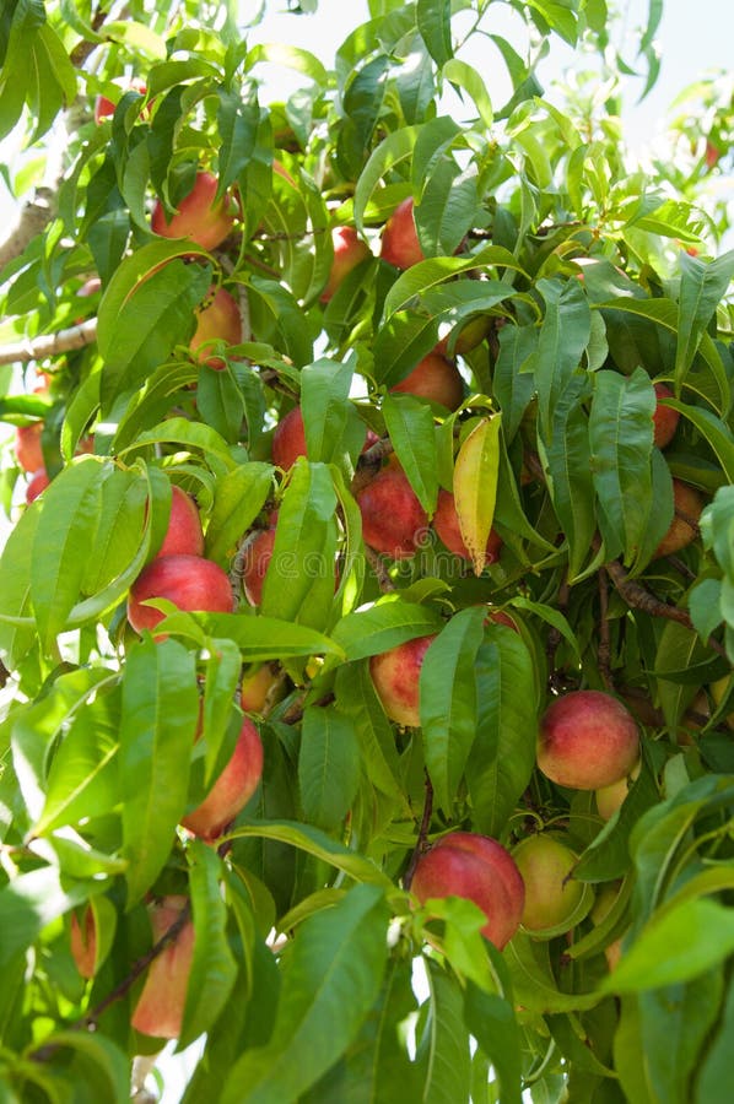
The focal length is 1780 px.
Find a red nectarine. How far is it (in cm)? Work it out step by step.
Location: (166, 974)
Endpoints: (157, 1037), (177, 894)
Size in the image = sqrt((177 - 157)^2 + (1037 - 894)^2) = 144 px
Real size: about 7.9 cm
Distance from the camera = focal length * real size / size in the image = 1780 * 7.9 / 144 = 97.7 cm
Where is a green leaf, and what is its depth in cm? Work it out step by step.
Location: (154, 755)
Endpoints: (139, 899), (163, 642)
Size in the image = sqrt((163 - 139)^2 + (899 - 642)^2) = 258 px
Real size: about 13.2 cm
Distance from the camera = focal length * real size / size in the image = 1780 * 13.2 / 258 = 91.1 cm
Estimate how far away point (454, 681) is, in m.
1.074
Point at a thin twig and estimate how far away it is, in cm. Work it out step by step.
Location: (421, 834)
Endpoints: (408, 888), (427, 772)
Size in the image = sqrt((427 - 408)^2 + (888 - 772)^2) = 118 px
Real size: about 7.5 cm
Distance from the camera = focal length * real size / size in the image = 1780 * 7.5 / 118 = 113.1 cm
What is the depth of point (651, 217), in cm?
136.3
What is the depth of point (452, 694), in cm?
107.0
